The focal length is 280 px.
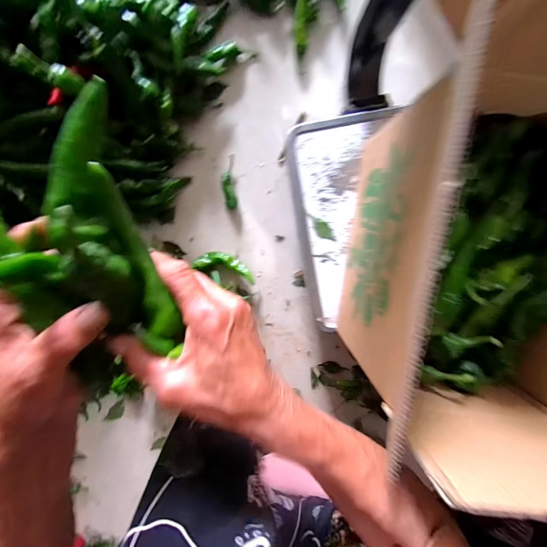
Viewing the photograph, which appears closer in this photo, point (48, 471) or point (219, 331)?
point (219, 331)

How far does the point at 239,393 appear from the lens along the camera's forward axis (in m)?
0.184

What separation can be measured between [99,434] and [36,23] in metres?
0.710

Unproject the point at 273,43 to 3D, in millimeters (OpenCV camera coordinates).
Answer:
(0, -409, 497)

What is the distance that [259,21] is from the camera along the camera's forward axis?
49.1 centimetres

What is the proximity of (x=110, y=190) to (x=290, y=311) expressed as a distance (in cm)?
44.6

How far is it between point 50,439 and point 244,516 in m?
0.168

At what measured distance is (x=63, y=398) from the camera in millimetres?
210

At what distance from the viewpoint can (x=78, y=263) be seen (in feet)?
0.474

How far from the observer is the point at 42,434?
0.211 metres

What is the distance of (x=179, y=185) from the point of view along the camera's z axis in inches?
20.29

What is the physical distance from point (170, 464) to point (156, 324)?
15.9 cm

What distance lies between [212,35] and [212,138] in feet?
0.558

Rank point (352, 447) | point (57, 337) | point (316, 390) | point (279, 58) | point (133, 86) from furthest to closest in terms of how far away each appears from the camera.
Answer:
1. point (316, 390)
2. point (279, 58)
3. point (133, 86)
4. point (352, 447)
5. point (57, 337)

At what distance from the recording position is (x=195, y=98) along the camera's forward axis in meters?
0.495

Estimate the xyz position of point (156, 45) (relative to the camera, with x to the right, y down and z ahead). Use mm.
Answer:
(-181, -353, 433)

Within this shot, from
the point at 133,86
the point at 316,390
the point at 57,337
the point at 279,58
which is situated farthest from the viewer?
the point at 316,390

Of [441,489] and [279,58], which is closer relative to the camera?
[441,489]

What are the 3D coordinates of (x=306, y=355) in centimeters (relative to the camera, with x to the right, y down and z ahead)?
(7.0, 17.2, 58.6)

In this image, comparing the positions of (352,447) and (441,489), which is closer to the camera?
(441,489)

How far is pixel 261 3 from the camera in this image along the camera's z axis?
476mm

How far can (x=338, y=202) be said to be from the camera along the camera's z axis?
44.4cm

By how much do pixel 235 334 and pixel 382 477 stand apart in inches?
6.90
